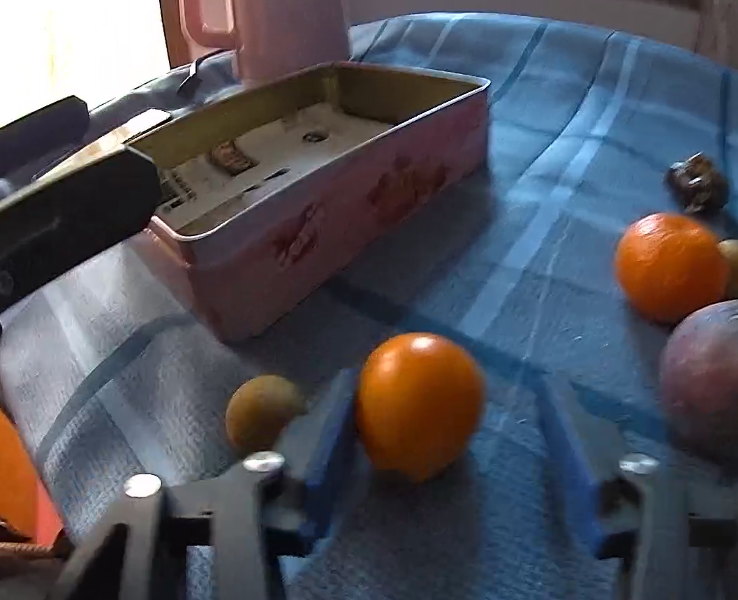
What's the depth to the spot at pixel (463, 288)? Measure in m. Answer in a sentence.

From the lens, the spot at pixel (463, 288) is about 0.166 meters away.

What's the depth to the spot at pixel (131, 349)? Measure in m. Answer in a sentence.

From the lens, the spot at pixel (131, 349) is about 0.157 meters away.

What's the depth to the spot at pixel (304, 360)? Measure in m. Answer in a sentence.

From the lens, the spot at pixel (304, 360) is about 0.152 meters away.

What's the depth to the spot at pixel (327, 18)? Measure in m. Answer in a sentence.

From the lens, the spot at pixel (327, 18) is about 0.392 meters away.

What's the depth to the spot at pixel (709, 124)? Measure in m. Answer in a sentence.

From the lens, the spot at pixel (709, 124) is about 0.262 meters away.

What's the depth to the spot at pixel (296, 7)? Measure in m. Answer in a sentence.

From the lens, the spot at pixel (296, 7) is about 0.371 meters away.

